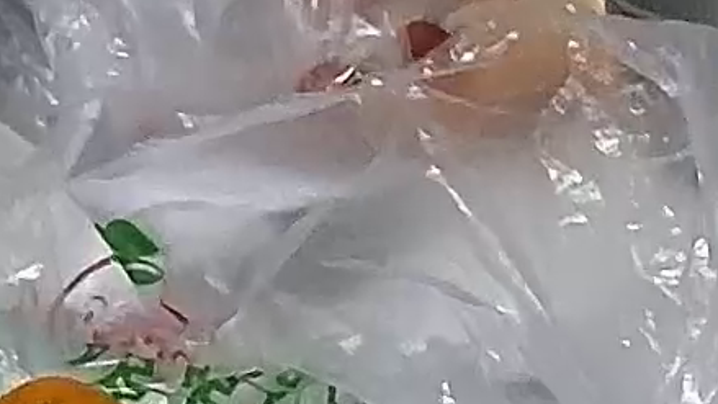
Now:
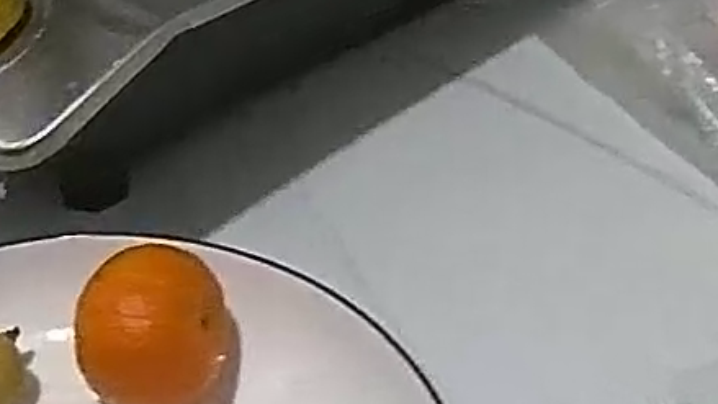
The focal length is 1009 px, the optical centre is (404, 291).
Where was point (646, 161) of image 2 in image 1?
[20, 165]
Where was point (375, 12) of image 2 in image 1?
out of view
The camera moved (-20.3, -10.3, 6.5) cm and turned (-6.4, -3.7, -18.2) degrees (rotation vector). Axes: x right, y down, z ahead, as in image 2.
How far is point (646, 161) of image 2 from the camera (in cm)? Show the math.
Match in image 1: (20, 165)
Lens distortion: too large to triangulate
Depth by eye ≈ 36.5 cm
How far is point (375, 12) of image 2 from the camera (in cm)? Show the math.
Match in image 1: out of view, so can't triangulate
Depth by eye ≈ 38.8 cm
